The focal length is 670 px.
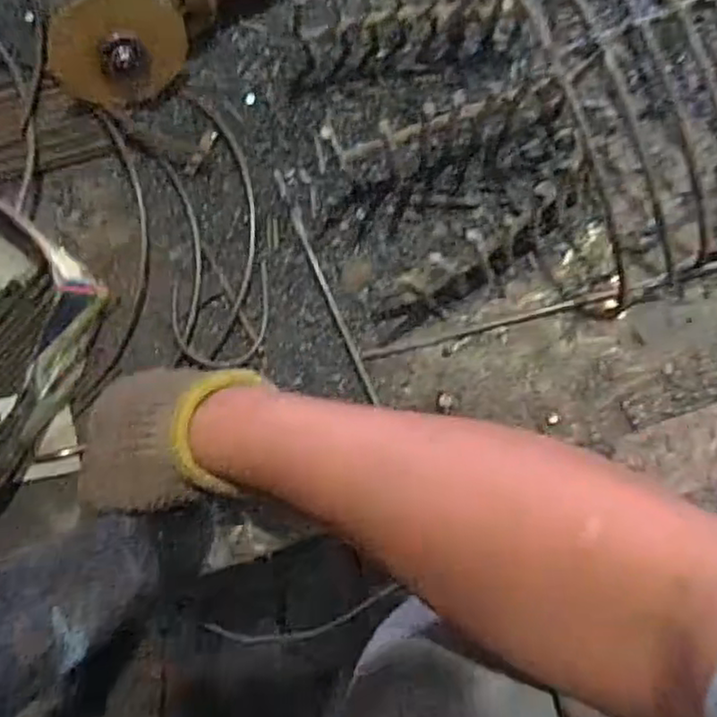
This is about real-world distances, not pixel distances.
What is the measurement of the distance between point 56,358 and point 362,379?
18.5 centimetres

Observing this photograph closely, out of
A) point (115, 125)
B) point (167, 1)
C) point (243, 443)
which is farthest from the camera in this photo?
point (115, 125)

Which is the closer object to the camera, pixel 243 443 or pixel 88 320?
pixel 243 443

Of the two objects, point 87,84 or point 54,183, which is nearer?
point 87,84

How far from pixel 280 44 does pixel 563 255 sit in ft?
0.776

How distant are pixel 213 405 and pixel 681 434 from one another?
3.834 ft

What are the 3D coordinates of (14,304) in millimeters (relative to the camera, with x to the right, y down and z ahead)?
(-229, -39, 432)

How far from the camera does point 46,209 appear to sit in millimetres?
437

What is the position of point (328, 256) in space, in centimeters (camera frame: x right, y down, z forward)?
(-2.0, -7.0, 42.9)

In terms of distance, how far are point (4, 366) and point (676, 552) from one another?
1.283 ft

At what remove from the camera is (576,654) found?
0.875 ft

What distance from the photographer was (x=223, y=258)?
431 mm

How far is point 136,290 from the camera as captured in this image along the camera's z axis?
0.434m

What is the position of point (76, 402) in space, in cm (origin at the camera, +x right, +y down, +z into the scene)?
(-18.4, 2.4, 43.2)

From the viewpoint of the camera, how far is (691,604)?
23.6 cm

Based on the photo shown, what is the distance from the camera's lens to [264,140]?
0.433m

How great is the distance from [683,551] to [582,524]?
0.033 m

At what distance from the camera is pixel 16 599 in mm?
216

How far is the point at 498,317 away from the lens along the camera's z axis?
42.0 cm

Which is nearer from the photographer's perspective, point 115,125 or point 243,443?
point 243,443

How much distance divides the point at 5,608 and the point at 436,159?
1.099 feet

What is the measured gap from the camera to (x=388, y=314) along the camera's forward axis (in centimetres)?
42.8

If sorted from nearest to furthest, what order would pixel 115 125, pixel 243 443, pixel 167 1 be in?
pixel 243 443 < pixel 167 1 < pixel 115 125
